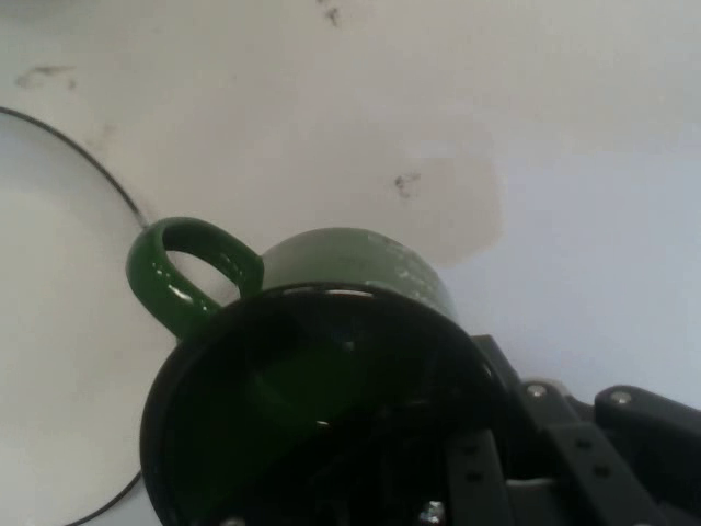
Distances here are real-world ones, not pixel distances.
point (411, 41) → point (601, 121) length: 7.8 cm
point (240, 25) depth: 26.8 cm
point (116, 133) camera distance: 28.4 cm
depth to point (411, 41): 25.7 cm
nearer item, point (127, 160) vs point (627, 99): point (627, 99)
